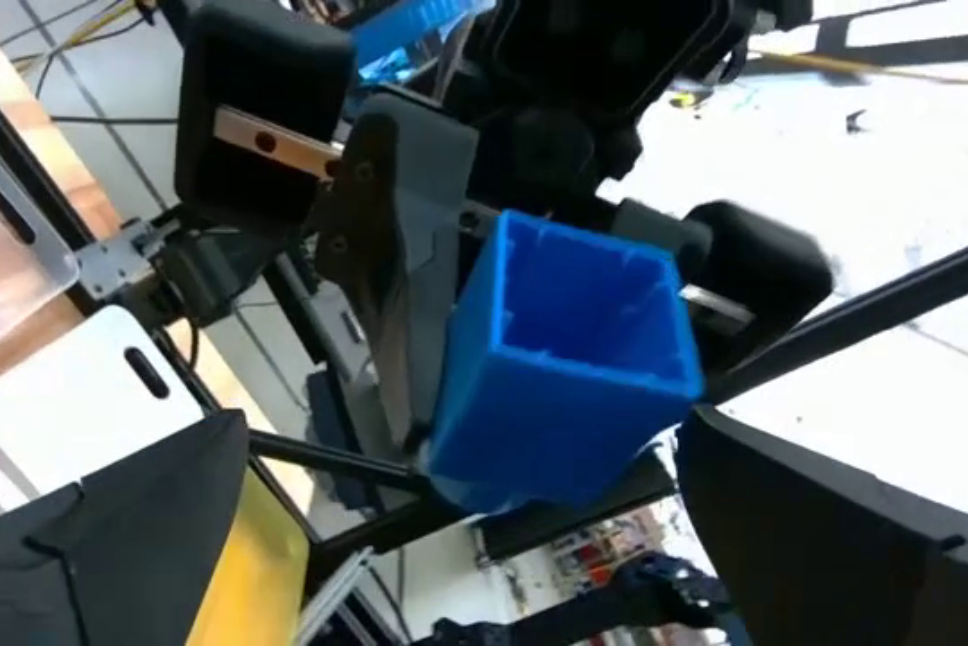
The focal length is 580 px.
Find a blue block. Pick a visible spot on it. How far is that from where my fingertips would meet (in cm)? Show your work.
Where the fingertips would meet: at (460, 430), depth ≈ 11.0 cm
Blue block: at (574, 377), depth ≈ 8.3 cm
Forward = object depth - fingertip depth = 8.3 - 11.0 = -2.7 cm
Right of the fingertips ≈ 1.4 cm
Down from the fingertips ≈ -1.2 cm
Total distance = sqrt(forward^2 + right^2 + down^2) = sqrt((-2.7)^2 + 1.4^2 + (-1.2)^2) = 3.3 cm
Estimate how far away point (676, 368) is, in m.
0.085
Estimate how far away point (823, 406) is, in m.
3.486
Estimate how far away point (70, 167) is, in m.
0.666
